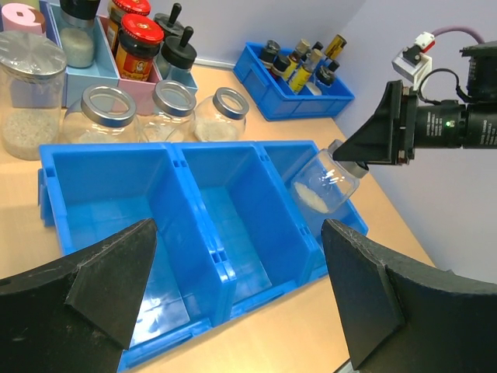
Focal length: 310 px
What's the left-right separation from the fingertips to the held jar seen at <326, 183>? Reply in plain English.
That's 11.6cm right.

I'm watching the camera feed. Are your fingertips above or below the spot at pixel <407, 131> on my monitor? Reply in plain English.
In the picture, the fingertips are below the spot at pixel <407, 131>.

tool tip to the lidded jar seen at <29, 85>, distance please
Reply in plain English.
Approximately 31.8cm.

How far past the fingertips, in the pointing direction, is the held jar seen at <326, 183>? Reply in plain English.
Estimated 20.4cm.

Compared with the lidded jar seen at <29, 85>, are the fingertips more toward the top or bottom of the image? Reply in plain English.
The fingertips are nearer the bottom of the image than the lidded jar seen at <29, 85>.

